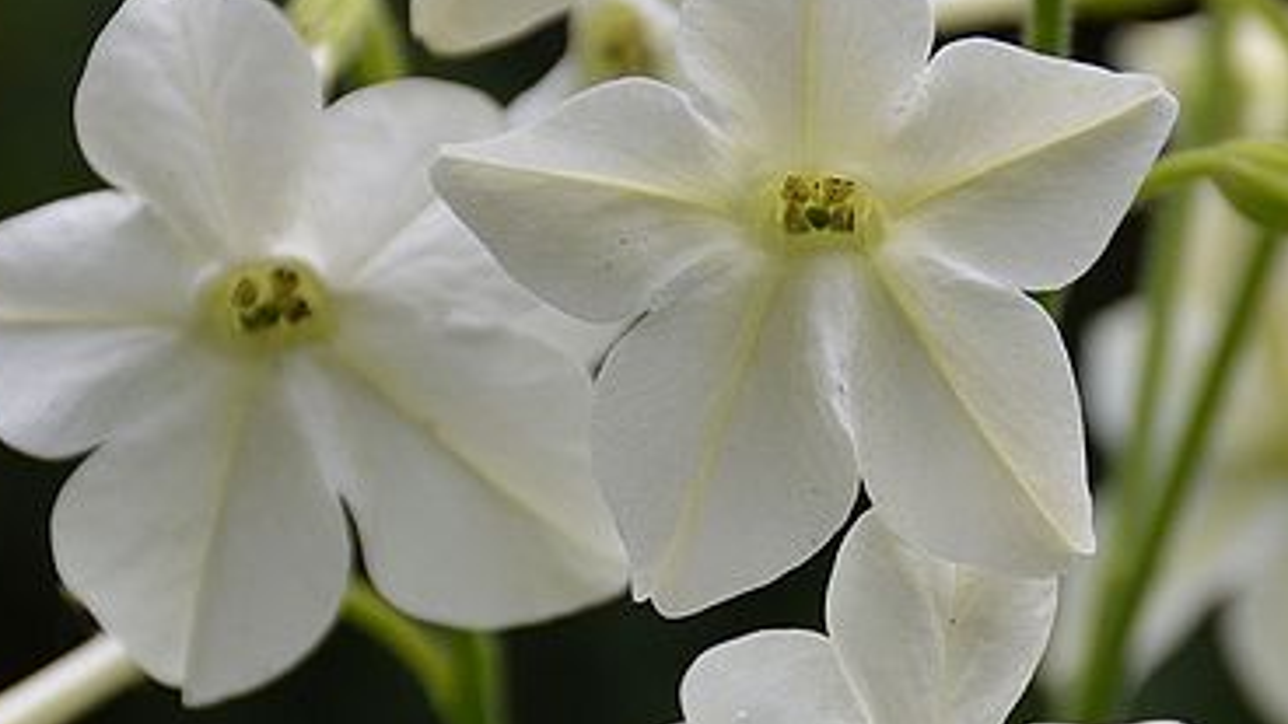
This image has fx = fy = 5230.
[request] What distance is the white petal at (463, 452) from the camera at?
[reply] about 39.1 cm
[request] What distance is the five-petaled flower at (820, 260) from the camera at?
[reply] about 37.0 cm
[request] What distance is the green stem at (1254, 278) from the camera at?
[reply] about 43.3 cm
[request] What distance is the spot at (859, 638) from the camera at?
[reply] about 36.3 cm
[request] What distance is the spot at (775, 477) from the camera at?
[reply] about 36.3 cm
